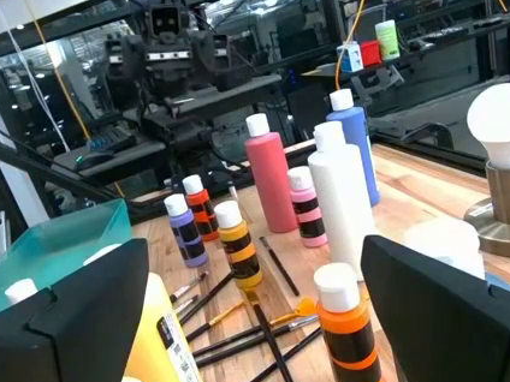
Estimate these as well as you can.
1. With depth measured from the camera, does `depth(the blue bottle at column 355, row 118) < depth(the orange bottle at column 342, row 305)` hold?
No.
2. On which side should I place a label so it sits over the blue bottle at column 355, row 118, left or right?
Right.
3. If the robot's leftward approach in the camera view was meant to end in line with the blue bottle at column 355, row 118, which error did it make, stopped short or overshot?
Overshot.
4. Is the orange bottle at column 342, row 305 closest to the left or right edge of the photo?
Right.
